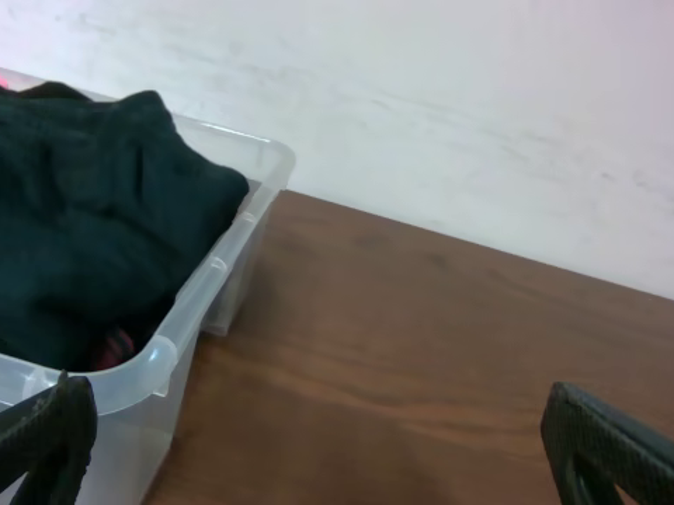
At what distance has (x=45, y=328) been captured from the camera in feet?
0.602

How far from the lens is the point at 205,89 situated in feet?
1.909

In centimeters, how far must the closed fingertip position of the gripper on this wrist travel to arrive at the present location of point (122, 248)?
16.8

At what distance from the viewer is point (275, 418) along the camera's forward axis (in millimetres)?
302

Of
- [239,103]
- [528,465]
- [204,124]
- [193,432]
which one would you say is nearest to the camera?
[193,432]

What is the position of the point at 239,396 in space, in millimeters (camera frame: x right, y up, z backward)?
(-68, -99, -311)

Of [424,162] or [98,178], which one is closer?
[98,178]

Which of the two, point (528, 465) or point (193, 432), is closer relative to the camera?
point (193, 432)

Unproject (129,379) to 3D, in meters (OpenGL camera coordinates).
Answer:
(-0.066, -0.040, -0.141)

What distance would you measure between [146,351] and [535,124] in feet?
1.764

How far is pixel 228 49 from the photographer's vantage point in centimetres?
55.7

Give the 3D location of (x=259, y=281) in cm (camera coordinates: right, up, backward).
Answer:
(-7.5, -2.7, -43.2)

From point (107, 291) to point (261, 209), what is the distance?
9.5 centimetres

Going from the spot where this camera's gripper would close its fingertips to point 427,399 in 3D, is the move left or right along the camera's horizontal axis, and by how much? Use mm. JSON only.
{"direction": "right", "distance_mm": 73}

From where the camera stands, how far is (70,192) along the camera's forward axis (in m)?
0.227

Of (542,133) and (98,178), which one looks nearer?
(98,178)

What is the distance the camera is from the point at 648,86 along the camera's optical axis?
0.522 m

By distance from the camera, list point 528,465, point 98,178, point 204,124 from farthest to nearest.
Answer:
point 204,124
point 528,465
point 98,178

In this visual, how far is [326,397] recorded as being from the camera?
1.080ft

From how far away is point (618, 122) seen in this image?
542 millimetres

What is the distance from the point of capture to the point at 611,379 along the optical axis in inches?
17.23

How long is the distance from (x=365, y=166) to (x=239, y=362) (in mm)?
348

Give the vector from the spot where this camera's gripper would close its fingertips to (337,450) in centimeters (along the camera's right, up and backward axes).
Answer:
(0.4, -9.4, -19.9)

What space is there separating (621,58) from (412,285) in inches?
13.50

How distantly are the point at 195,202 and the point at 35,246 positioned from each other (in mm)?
78

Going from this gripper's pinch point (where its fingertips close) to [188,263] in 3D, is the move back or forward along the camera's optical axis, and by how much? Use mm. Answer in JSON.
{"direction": "forward", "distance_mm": 148}

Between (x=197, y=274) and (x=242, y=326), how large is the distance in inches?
7.20
